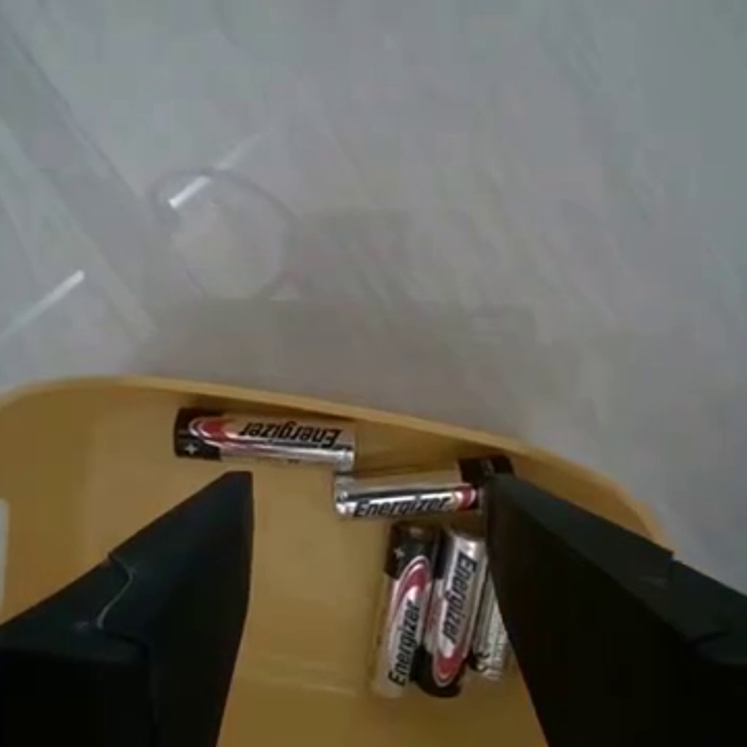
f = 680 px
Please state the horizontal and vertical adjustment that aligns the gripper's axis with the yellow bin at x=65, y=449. 78 mm left, then 29 mm down.
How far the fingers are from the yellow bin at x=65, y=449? 111 mm.
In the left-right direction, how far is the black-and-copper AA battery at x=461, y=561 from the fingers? 32 mm right.
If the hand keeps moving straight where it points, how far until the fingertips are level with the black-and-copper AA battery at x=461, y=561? 61 mm.
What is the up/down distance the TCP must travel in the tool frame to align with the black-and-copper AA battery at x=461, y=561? 58 mm down.
